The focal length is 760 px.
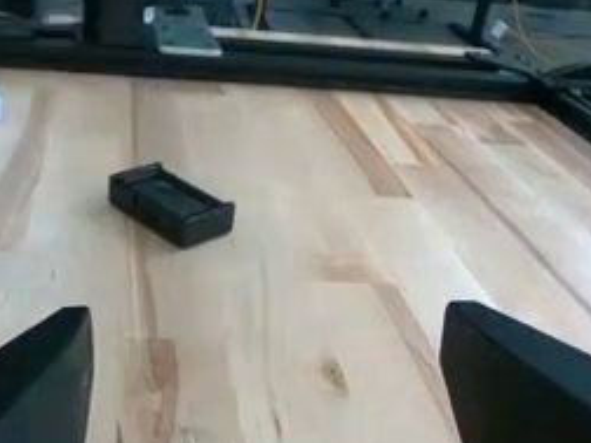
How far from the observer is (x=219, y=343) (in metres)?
0.308

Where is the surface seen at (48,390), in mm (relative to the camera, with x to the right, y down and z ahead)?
(-27, 19, 83)

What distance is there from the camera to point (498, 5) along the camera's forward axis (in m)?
3.979

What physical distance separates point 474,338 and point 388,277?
27.9 centimetres

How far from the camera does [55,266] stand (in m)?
0.338

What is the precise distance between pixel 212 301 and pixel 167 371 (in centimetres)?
5.2

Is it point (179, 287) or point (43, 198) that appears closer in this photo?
point (179, 287)

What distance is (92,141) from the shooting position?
0.472 m

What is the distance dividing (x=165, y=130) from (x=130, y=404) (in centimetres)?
27.1

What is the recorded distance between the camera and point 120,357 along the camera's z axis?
0.290 m

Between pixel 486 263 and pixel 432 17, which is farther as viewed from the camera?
pixel 432 17

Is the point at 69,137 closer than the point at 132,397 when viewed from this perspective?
No

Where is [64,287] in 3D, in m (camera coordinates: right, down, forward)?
(-0.100, 0.029, 0.325)

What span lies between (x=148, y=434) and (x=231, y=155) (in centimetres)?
25.2

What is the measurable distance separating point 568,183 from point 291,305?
0.859 ft

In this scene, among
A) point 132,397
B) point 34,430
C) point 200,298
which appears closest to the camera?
point 34,430

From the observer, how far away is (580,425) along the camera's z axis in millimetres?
77

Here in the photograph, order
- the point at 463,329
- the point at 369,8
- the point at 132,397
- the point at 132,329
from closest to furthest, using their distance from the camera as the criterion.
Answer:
the point at 463,329 → the point at 132,397 → the point at 132,329 → the point at 369,8

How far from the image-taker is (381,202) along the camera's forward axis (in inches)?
17.80

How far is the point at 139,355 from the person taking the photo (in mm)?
294

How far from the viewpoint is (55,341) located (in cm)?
9.1

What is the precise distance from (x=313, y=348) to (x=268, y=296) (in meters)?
0.039

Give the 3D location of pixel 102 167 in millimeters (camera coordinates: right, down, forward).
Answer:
(-113, -31, 439)
